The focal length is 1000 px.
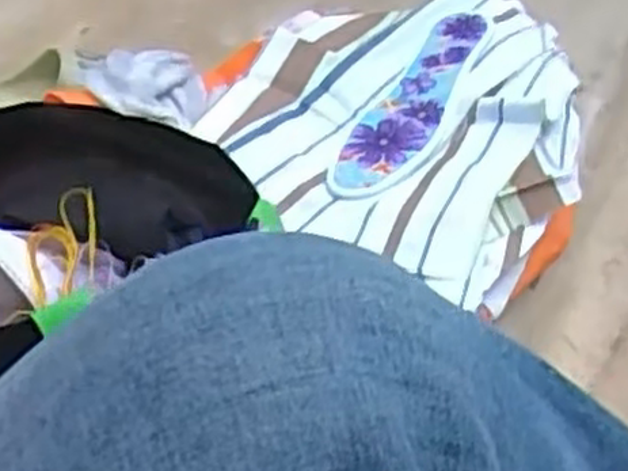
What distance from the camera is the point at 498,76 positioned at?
807 millimetres

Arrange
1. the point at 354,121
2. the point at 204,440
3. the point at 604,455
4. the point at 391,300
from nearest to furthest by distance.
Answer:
the point at 204,440 → the point at 391,300 → the point at 604,455 → the point at 354,121

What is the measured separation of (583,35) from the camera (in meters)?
1.019

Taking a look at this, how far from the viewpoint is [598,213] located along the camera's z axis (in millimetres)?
916

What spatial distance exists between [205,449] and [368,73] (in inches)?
25.52

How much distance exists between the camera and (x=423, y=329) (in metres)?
0.243

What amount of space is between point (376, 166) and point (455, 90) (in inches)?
3.87

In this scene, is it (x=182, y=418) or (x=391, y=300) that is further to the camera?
(x=391, y=300)

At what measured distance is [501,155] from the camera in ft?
2.496

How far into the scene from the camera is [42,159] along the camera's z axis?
58.7 cm

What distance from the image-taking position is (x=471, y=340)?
25.5cm

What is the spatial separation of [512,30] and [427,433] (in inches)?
27.23

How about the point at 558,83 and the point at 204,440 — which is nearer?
the point at 204,440

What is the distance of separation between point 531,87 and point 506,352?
55.5 centimetres

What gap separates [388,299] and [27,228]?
0.368 m

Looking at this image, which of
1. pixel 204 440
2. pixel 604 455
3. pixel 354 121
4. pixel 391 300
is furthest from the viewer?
pixel 354 121

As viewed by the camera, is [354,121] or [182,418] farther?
[354,121]

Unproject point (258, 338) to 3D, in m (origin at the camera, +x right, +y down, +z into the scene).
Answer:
(-0.012, 0.023, 0.223)

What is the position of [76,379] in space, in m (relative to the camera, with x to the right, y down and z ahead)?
(-0.054, 0.033, 0.228)

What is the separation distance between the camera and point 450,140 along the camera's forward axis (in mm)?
761

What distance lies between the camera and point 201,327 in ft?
0.743

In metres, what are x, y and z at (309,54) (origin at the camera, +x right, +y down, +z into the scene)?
(-0.003, -0.150, 0.832)

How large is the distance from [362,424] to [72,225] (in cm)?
38.9
